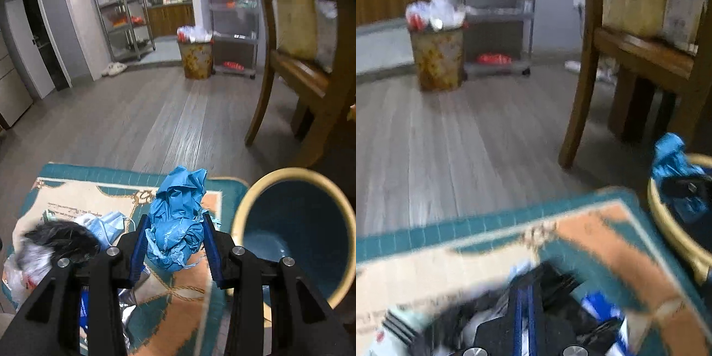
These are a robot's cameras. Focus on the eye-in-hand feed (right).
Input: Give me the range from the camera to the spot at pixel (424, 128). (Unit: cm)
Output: Approx. 99.1 cm
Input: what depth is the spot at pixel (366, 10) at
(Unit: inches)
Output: Approx. 94.1 in
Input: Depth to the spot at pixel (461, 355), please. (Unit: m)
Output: Approx. 0.071 m
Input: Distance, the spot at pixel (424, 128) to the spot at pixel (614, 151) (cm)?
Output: Approx. 64.0 cm
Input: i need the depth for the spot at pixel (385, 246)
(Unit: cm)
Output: Approx. 32.0 cm
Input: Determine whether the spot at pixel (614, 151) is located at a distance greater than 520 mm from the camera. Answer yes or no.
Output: Yes
